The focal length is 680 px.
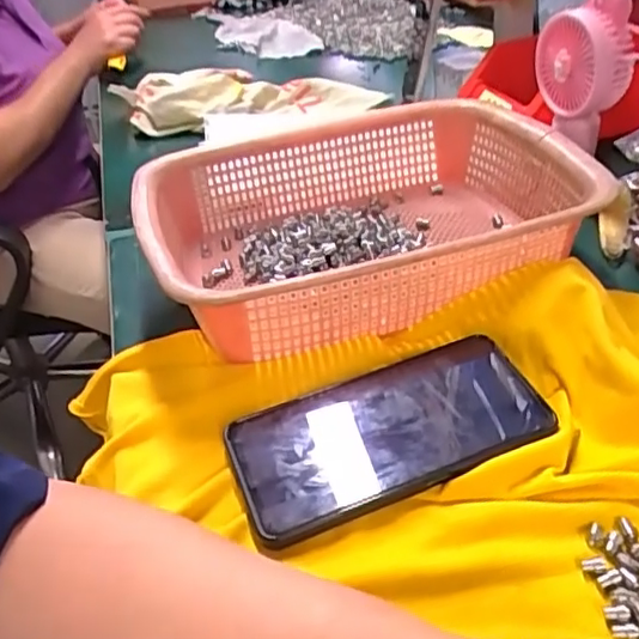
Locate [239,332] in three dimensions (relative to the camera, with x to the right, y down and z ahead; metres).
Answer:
(-0.047, 0.007, 0.399)

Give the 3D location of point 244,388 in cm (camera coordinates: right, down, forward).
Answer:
(-4.4, 4.0, 39.6)

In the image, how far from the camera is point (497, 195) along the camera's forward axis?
54.6cm

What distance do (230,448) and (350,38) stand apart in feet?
2.751

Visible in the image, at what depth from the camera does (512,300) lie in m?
0.399

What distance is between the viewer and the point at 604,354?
36.0 centimetres

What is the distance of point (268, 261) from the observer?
19.58 inches

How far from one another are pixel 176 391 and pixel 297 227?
0.548ft

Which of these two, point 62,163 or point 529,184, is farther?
point 62,163

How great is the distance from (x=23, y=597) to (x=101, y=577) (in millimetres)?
28

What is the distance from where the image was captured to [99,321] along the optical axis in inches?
40.53

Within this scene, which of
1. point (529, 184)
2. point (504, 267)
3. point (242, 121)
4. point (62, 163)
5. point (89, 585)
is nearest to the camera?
point (89, 585)

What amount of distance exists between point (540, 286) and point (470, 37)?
677 mm

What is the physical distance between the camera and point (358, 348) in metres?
0.406

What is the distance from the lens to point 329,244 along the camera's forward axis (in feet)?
1.567

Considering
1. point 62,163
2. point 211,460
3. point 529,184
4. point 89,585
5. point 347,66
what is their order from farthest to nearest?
point 62,163, point 347,66, point 529,184, point 211,460, point 89,585

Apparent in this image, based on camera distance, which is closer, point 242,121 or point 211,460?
point 211,460

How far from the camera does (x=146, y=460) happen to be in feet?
1.214

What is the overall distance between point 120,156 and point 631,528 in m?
0.702

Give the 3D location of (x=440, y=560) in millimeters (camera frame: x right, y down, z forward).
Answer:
(55, 109, 306)

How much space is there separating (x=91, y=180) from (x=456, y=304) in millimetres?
861

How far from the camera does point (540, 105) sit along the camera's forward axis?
588mm

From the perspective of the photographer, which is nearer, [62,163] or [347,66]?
[347,66]
